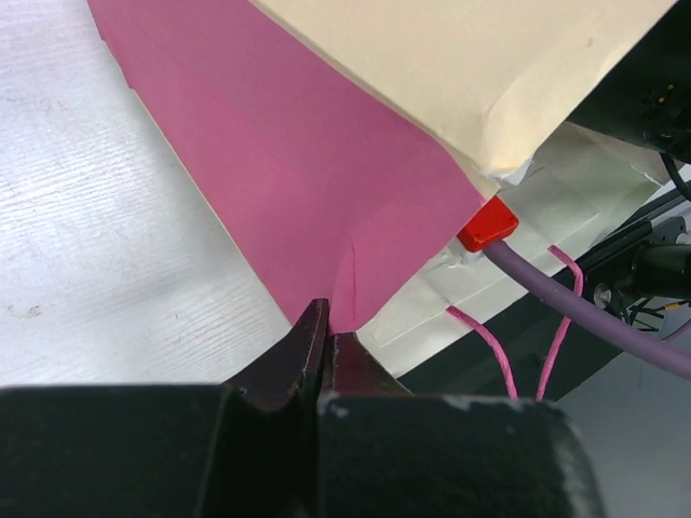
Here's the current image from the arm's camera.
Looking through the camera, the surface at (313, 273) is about 5.6 inches away.
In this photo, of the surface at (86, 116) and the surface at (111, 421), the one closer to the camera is the surface at (111, 421).
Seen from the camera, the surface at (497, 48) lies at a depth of 3.0 inches.
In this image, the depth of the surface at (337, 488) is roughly 1.1 inches.
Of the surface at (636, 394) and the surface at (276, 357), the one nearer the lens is the surface at (276, 357).
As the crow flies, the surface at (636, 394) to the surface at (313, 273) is 22.5 inches.
